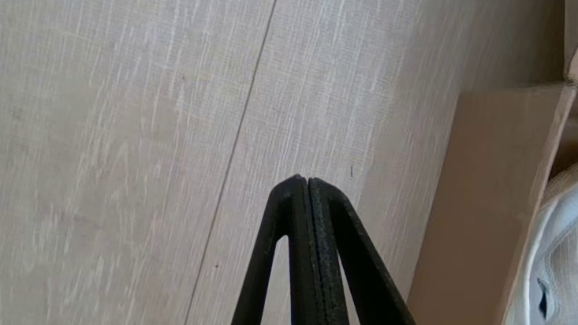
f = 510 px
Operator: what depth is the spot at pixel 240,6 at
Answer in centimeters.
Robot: 35.9 cm
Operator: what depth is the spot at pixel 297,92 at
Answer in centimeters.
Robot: 36.5 cm
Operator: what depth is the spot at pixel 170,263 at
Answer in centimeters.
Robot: 36.1 cm
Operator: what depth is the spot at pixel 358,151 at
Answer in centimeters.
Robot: 36.8 cm
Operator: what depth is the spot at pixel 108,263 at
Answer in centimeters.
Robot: 35.8 cm
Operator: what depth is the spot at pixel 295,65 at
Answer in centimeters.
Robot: 36.4 cm
